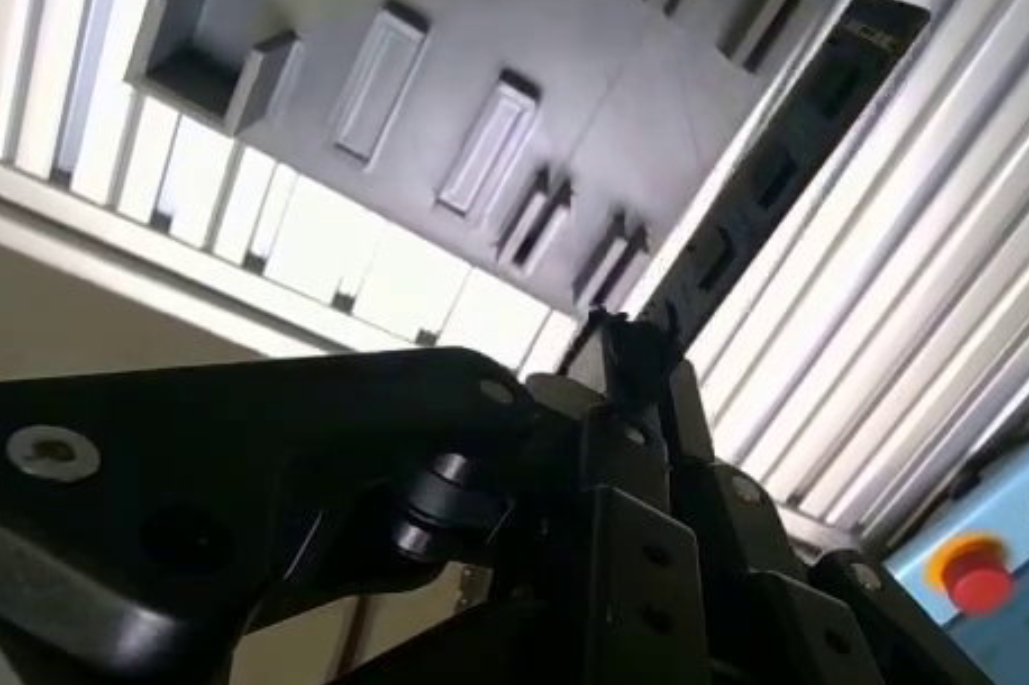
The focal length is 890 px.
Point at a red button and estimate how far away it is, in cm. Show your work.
Location: (978, 582)
Edges: (963, 551), (993, 611)
Span in pixels = sqrt((993 - 963)^2 + (611 - 551)^2) = 67 px
True span: about 3.1 cm
Distance from the camera = focal length * true span / span in pixels = 890 * 3.1 / 67 = 41.2 cm
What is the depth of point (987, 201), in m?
0.37
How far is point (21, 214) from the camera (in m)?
0.37
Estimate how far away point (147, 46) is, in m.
0.29
